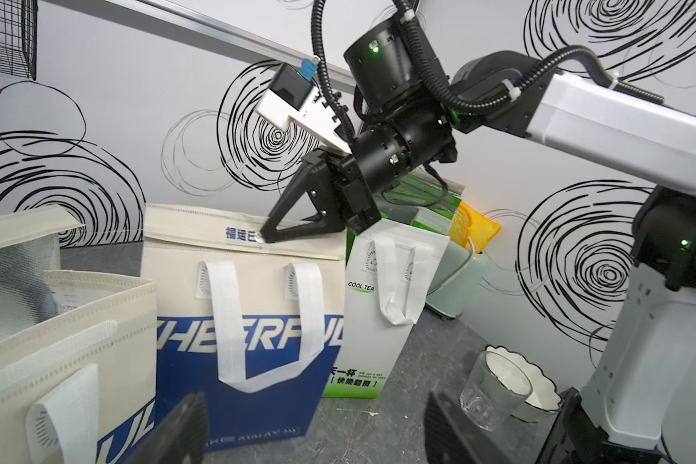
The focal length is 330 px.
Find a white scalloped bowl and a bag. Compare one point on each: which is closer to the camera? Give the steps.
White scalloped bowl: pixel (543, 403), depth ≈ 55.6 cm
Bag: pixel (250, 297), depth ≈ 30.8 cm
Comparison: 30.8 < 55.6
Closer: bag
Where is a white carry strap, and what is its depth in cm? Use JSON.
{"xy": [221, 271], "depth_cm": 28.7}
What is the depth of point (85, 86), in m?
0.556
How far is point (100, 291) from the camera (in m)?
0.186
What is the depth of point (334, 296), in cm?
34.1
